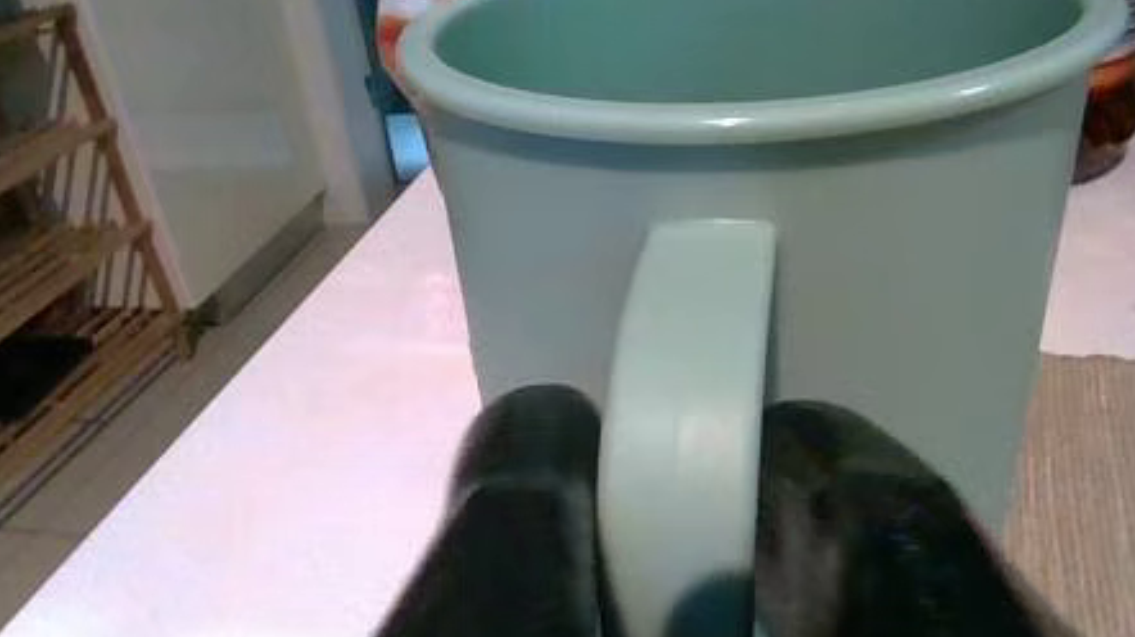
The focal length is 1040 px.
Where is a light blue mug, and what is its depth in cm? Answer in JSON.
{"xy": [748, 170], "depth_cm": 9.7}
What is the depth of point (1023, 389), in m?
0.143
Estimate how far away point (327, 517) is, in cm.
18.1
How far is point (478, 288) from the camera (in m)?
0.131
